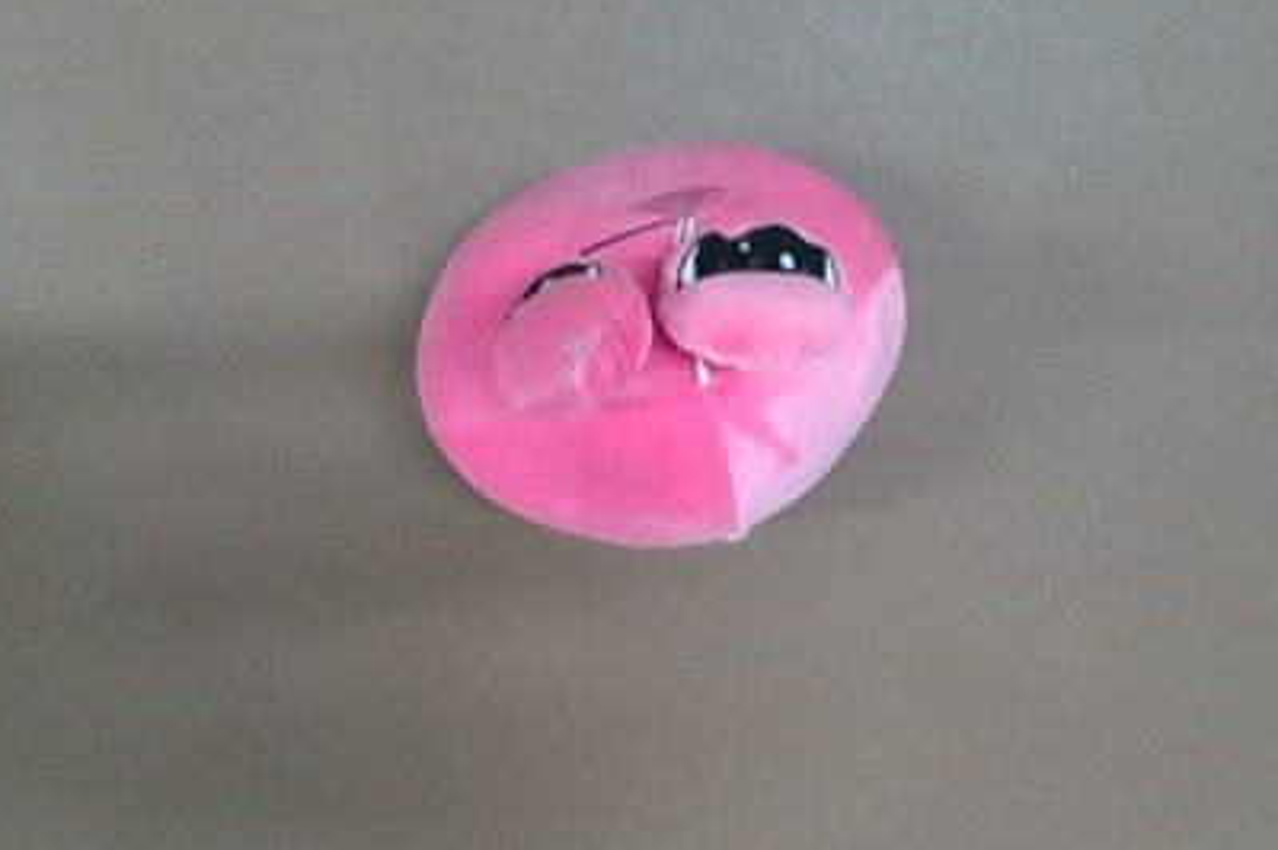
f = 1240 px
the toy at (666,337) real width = 17.6 centimetres
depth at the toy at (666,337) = 38.8 centimetres
